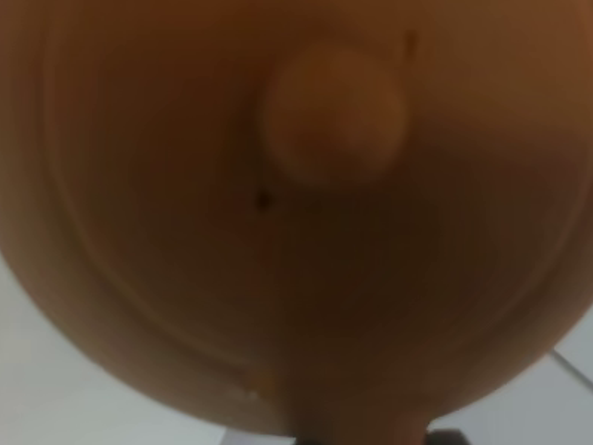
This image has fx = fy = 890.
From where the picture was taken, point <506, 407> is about 36.8 cm away.
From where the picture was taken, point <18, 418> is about 30.4 cm away.
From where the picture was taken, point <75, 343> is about 30.0 cm away.
